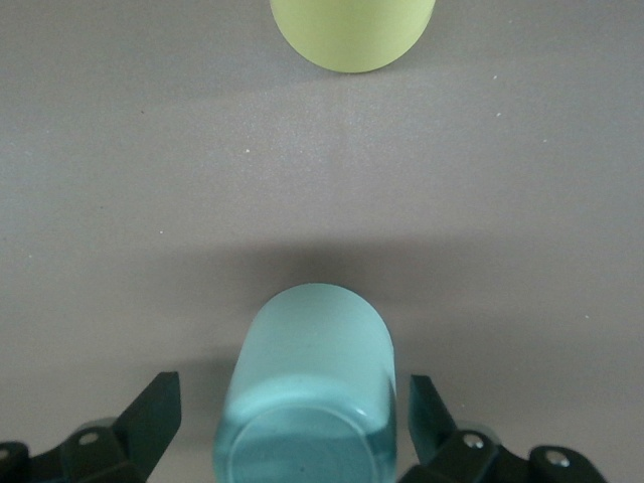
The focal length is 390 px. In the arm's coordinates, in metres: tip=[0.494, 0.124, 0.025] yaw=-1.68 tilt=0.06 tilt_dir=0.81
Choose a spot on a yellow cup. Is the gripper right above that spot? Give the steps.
Yellow cup: at (345, 35)
Going straight down, the gripper lands at: (298, 384)
Offset right in the image ≈ 0.021 m
Offset up in the image ≈ 0.141 m
Image right, in the arm's axes = (cos(yaw), sin(yaw)) = (cos(-1.68), sin(-1.68)) = (-0.109, -0.994)
Image up, in the arm's axes = (-sin(yaw), cos(yaw)) = (0.994, -0.109)
Move = offset right * image right + offset up * image up = 0.021 * (-0.109, -0.994) + 0.141 * (0.994, -0.109) = (0.138, -0.036) m
Goal = tip + move = (0.494, 0.124) + (0.138, -0.036) = (0.632, 0.088) m
Length of the move = sqrt(0.138^2 + (-0.036)^2) = 0.143 m
Lined up (within 0.02 m)? 0.143 >= 0.02, so no
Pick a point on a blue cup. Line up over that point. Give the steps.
Blue cup: at (309, 415)
Going straight down, the gripper lands at: (298, 384)
Offset right in the image ≈ 0.008 m
Offset up in the image ≈ 0.015 m, ignoring height (the point only appears below the landing spot because of the viewpoint)
Image right, in the arm's axes = (cos(yaw), sin(yaw)) = (cos(-1.68), sin(-1.68)) = (-0.109, -0.994)
Image up, in the arm's axes = (-sin(yaw), cos(yaw)) = (0.994, -0.109)
Move = offset right * image right + offset up * image up = 0.008 * (-0.109, -0.994) + 0.015 * (0.994, -0.109) = (0.014, -0.010) m
Goal = tip + move = (0.494, 0.124) + (0.014, -0.010) = (0.508, 0.114) m
Length of the move = sqrt(0.014^2 + (-0.010)^2) = 0.017 m
Lined up already (within 0.02 m)? 0.017 < 0.02, so yes
